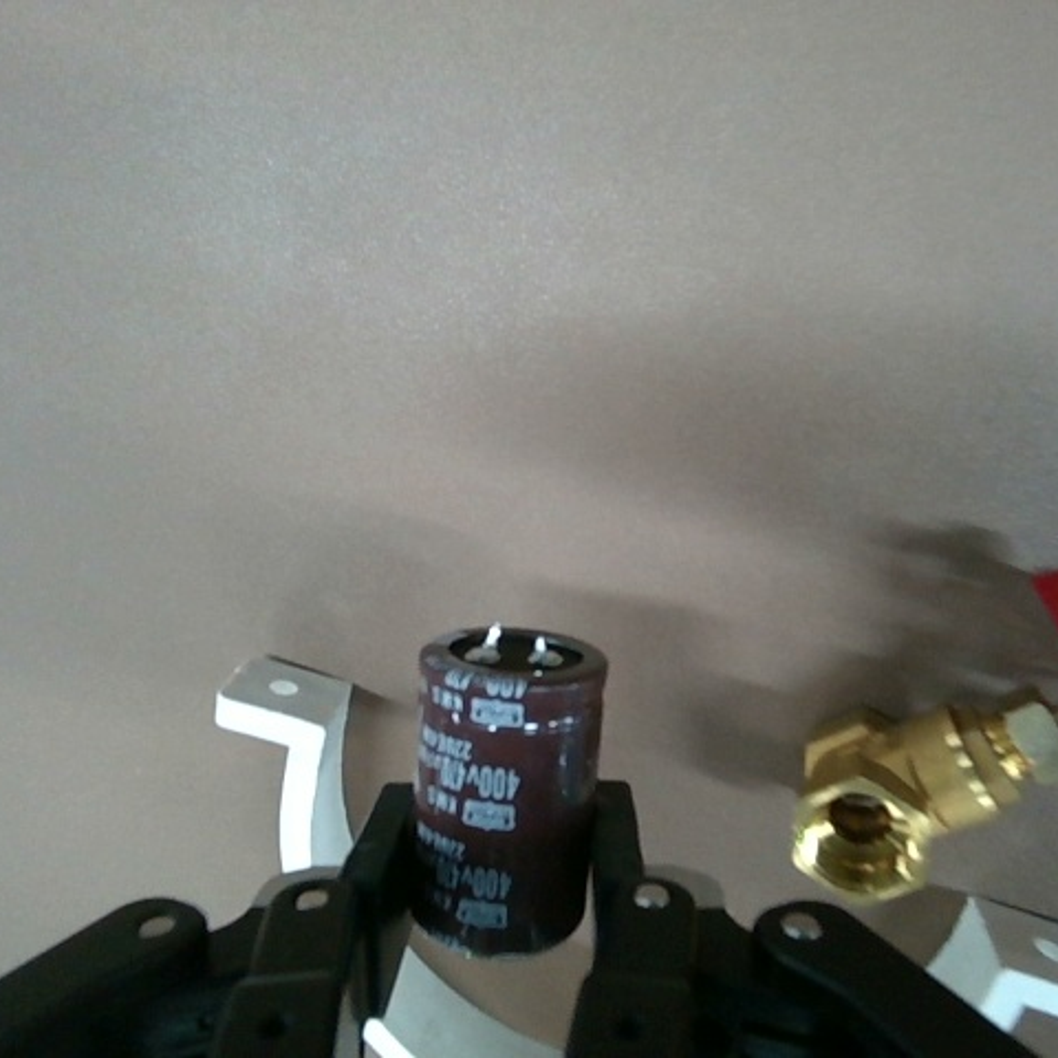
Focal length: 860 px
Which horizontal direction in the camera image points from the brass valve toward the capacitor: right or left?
left
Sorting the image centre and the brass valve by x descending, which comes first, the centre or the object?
the object
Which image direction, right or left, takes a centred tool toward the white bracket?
left
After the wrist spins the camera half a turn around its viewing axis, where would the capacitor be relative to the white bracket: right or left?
left
